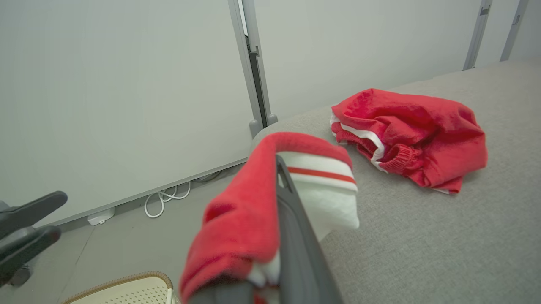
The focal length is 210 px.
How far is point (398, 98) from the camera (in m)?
0.28
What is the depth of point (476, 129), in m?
0.24
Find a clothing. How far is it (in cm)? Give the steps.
Pixel: (416, 133)
Opposite edges: (399, 173), (419, 95)
Apparent size = sqrt((419 - 399)^2 + (173 - 95)^2) = 81 px
True size ≈ 10.8 cm
Depth = focal length * true size / apparent size = 210 * 10.8 / 81 = 28.0 cm
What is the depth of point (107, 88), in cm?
61.7
